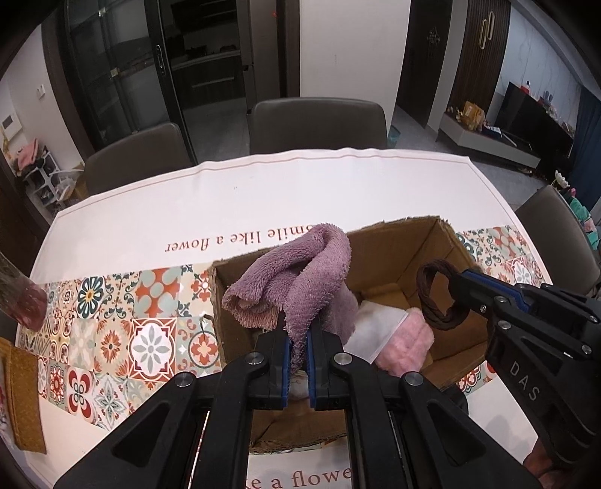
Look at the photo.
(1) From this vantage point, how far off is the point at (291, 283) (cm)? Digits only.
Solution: 12.1
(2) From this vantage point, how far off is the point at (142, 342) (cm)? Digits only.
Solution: 28.2
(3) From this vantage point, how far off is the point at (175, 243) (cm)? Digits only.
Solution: 38.6
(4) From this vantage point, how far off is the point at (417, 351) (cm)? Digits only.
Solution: 21.6
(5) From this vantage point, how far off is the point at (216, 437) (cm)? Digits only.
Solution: 4.1
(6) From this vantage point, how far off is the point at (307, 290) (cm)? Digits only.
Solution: 10.6
